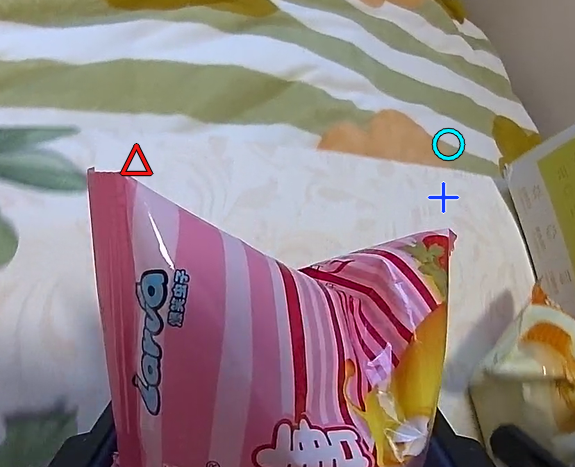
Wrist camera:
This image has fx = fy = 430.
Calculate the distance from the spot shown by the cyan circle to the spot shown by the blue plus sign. approximately 48.3 cm
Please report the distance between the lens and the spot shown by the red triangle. approximately 17.9 cm
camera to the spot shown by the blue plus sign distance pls approximately 28.2 cm
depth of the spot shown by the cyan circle approximately 71.1 cm
